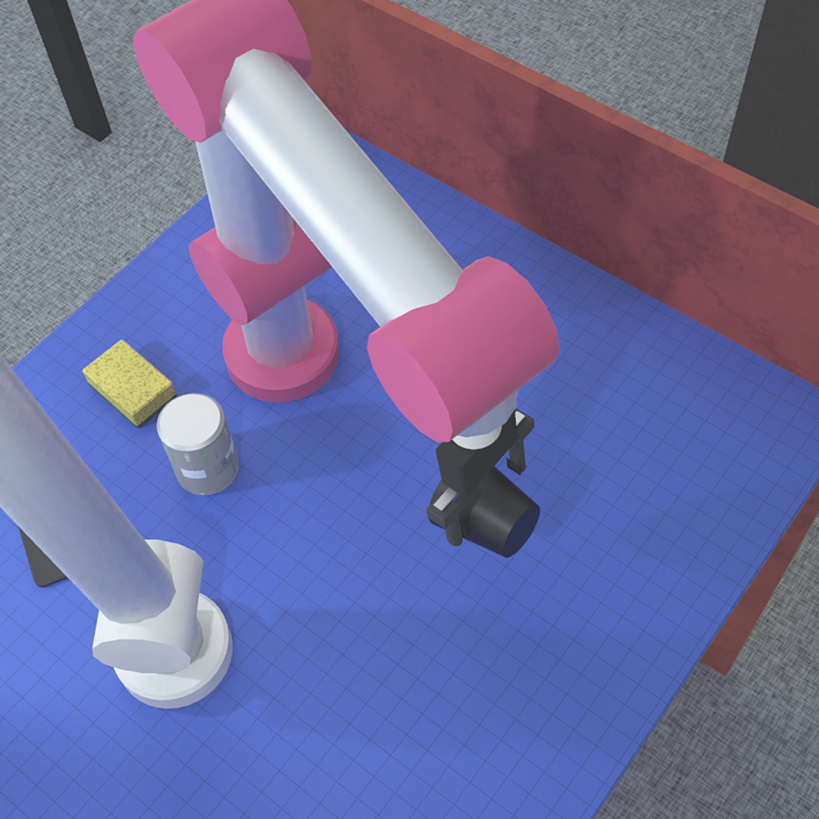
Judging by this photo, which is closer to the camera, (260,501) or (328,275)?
(260,501)

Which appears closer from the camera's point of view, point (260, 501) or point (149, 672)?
point (149, 672)

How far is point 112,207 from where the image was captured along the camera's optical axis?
2807 mm

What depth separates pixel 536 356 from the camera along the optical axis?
3.102 feet

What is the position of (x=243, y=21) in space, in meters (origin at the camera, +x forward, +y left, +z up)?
(1.002, 0.141, 0.329)

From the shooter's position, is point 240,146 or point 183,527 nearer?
point 240,146

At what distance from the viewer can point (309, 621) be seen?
4.181 ft

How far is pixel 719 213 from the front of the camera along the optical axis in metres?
1.305

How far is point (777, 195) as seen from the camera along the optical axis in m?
1.248

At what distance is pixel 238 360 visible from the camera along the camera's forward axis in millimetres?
1417

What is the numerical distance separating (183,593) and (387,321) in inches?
14.25

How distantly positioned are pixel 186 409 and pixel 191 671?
281mm

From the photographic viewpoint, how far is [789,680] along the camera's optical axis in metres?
2.140

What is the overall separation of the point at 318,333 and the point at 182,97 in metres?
0.461

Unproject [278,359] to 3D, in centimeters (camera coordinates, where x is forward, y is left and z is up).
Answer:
(139.6, 15.4, 6.0)

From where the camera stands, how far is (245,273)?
1237 mm

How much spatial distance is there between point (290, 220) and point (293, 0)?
1.460 feet

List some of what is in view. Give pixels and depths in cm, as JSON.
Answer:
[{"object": "can", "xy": [198, 444], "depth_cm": 127.0}, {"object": "sponge", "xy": [129, 383], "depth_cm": 140.7}]
